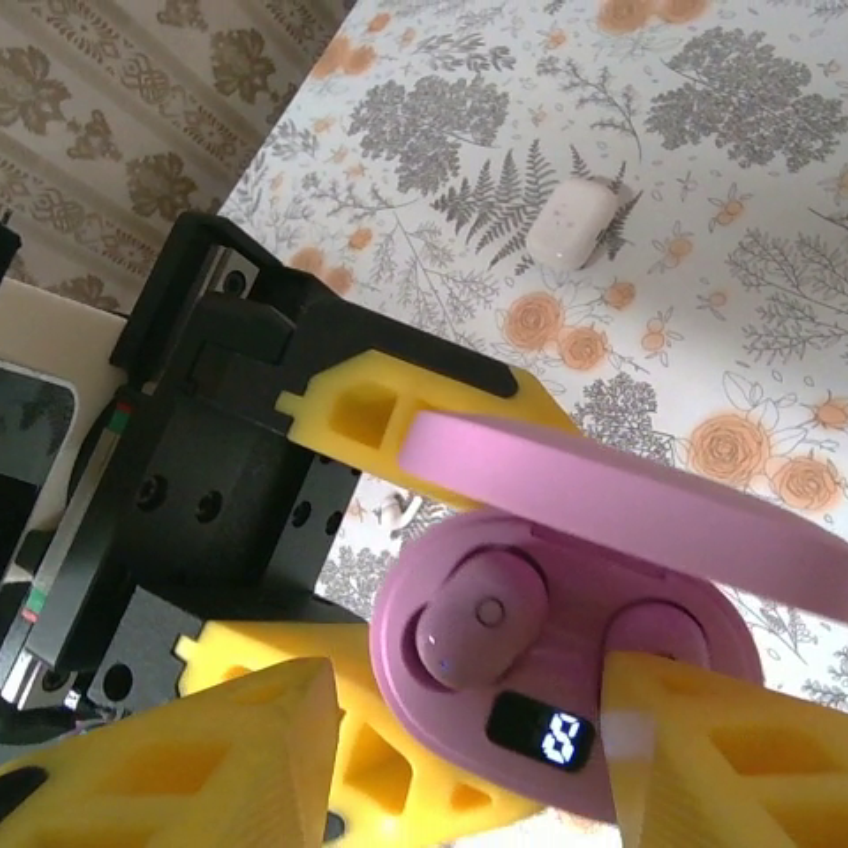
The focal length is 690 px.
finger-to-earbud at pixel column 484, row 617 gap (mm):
10
